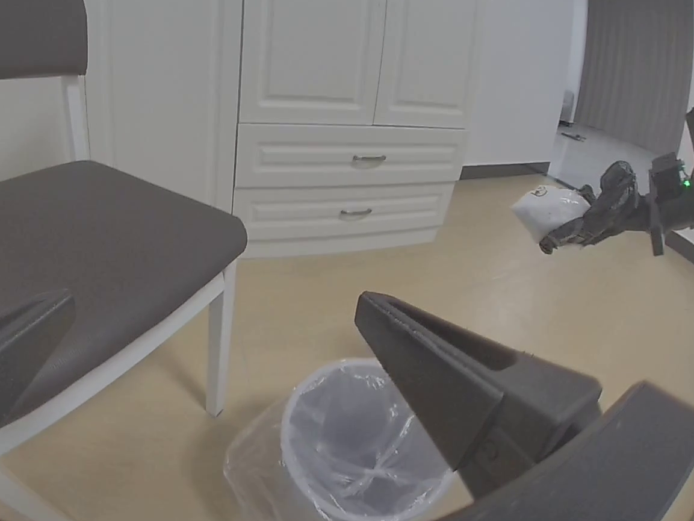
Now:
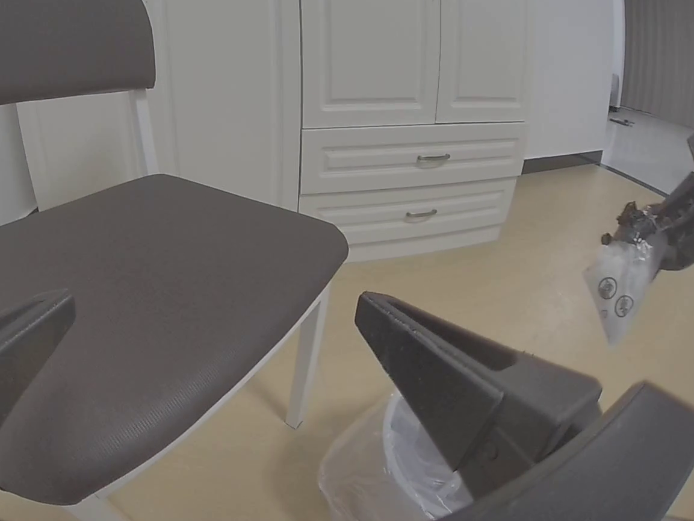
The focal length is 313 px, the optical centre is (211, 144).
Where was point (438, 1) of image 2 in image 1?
[384, 6]
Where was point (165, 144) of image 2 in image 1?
[100, 131]
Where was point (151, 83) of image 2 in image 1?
[82, 70]
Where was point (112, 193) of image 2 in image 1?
[35, 176]
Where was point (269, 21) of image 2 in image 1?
[211, 15]
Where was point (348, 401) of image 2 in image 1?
[270, 391]
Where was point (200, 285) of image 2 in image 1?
[91, 266]
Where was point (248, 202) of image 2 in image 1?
[162, 191]
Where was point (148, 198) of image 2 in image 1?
[68, 183]
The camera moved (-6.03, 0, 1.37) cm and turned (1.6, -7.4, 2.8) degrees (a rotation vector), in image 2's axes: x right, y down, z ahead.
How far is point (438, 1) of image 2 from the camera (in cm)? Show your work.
Match in image 1: (384, 6)
Lens distortion: too large to triangulate
Depth: about 67.3 cm
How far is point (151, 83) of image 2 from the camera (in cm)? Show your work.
Match in image 1: (82, 70)
Lens distortion: too large to triangulate
Depth: about 55.6 cm
